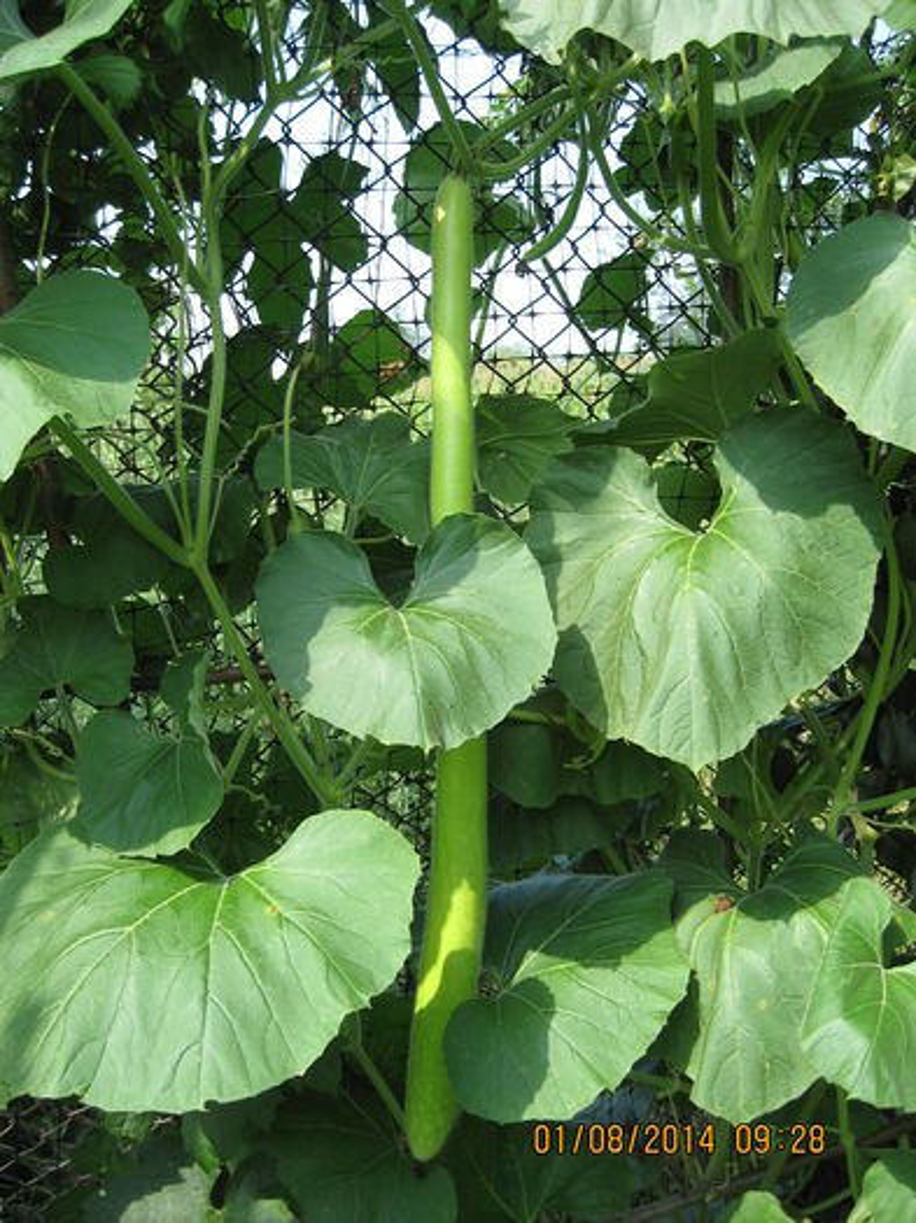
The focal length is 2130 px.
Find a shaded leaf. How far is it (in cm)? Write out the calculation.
Position in the image: (754, 967)
Opposite edges: (744, 1119), (800, 842)
Apparent size = √((800 - 744)² + (1119 - 842)²) = 283 px
Physical size ≈ 18.9 cm
Distance from the camera = focal length × physical size / apparent size = 2130 × 18.9 / 283 = 142.3 cm
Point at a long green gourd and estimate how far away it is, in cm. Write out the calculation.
Position in the image: (455, 762)
Opposite edges: (434, 1154), (455, 182)
Apparent size = √((455 - 434)² + (1154 - 182)²) = 972 px
Physical size ≈ 65.8 cm
Distance from the camera = focal length × physical size / apparent size = 2130 × 65.8 / 972 = 144.2 cm
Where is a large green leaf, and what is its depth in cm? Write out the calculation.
Position in the image: (709, 588)
Opposite edges: (560, 676), (868, 485)
Apparent size = √((868 - 560)² + (676 - 485)²) = 362 px
Physical size ≈ 23.9 cm
Distance from the camera = focal length × physical size / apparent size = 2130 × 23.9 / 362 = 140.6 cm
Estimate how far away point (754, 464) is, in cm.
144.5
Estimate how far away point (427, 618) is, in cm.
135.8
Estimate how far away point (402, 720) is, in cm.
130.3
